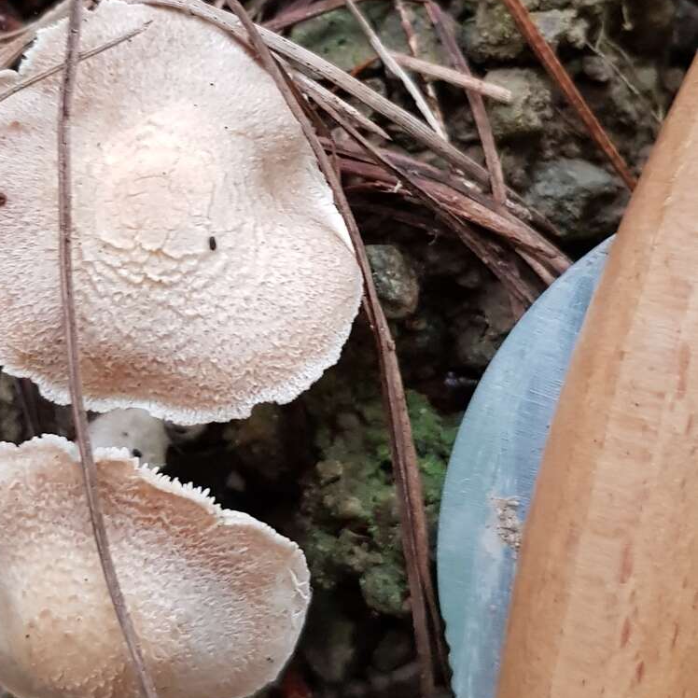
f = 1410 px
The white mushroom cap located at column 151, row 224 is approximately 0.039 m in width.
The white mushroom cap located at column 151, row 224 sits 0.123 m from the camera.
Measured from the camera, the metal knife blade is 0.128 m away.
